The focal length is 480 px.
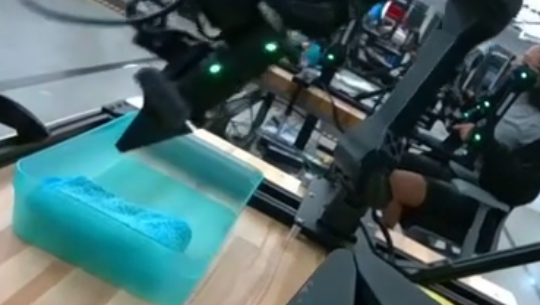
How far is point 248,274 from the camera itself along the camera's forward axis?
0.535m

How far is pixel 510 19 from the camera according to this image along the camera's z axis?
525 millimetres

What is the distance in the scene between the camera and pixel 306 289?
0.270 ft

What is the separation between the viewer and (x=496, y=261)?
0.627 m

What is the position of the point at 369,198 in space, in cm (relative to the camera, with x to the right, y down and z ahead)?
(14.0, 6.5, 65.0)

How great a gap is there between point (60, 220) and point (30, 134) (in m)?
0.186

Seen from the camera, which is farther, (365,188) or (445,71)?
(365,188)

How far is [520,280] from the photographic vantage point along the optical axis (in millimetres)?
3067

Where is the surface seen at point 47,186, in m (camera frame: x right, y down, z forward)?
(-0.188, 0.030, 0.422)

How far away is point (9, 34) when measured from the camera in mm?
3405

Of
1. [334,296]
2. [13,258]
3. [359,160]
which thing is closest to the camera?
[334,296]

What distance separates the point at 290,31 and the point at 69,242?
11.36 inches

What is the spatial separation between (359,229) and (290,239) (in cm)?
12.0

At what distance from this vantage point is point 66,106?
2812mm

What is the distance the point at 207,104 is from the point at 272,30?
0.100 m

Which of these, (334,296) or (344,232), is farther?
(344,232)

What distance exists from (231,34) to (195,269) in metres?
0.230

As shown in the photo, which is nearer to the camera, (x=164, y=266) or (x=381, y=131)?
(x=164, y=266)

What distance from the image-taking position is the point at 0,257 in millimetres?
413

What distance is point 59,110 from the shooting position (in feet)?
8.960

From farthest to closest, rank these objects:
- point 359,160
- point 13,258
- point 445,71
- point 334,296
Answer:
point 359,160 > point 445,71 > point 13,258 > point 334,296

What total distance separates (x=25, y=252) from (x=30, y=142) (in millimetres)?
180

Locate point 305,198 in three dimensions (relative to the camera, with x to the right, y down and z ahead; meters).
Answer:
(0.056, 0.072, 0.731)
